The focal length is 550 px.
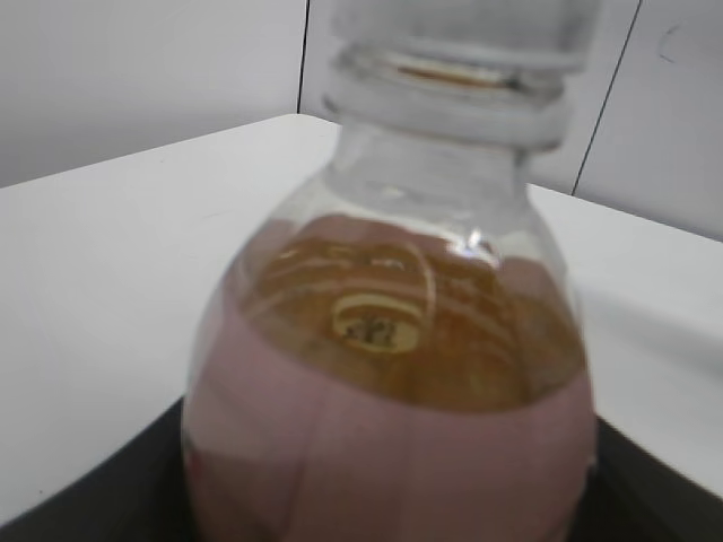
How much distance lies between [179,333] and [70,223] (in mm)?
161

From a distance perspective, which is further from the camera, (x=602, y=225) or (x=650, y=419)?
(x=602, y=225)

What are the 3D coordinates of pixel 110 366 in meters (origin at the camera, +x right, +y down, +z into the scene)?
(-0.133, 0.060, 0.297)

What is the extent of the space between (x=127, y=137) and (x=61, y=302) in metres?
0.324

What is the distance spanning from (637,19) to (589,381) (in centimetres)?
40.2

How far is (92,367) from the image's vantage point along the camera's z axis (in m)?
0.294

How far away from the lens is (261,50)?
0.703 m

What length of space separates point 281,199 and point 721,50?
44.5 centimetres

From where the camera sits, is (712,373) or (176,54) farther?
(176,54)

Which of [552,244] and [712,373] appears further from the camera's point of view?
[552,244]

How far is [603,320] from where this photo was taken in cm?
41.6

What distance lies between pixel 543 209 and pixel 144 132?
44.7cm

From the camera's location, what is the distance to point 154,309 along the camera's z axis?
0.345 metres

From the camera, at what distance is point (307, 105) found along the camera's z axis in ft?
2.581

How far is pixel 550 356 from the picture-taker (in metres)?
0.365

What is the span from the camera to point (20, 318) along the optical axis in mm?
319

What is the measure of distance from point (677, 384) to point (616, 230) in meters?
0.241

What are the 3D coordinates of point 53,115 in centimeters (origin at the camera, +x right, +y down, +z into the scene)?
(-29.6, -13.2, 54.0)

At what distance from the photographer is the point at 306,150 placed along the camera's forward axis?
0.649 m

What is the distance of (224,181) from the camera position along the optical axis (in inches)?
21.04

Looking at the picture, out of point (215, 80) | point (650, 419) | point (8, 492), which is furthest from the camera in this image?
point (215, 80)

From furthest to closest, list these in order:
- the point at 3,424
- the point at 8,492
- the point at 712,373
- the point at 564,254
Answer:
1. the point at 564,254
2. the point at 712,373
3. the point at 3,424
4. the point at 8,492

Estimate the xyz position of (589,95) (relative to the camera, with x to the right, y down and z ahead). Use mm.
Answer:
(246, -170, 606)
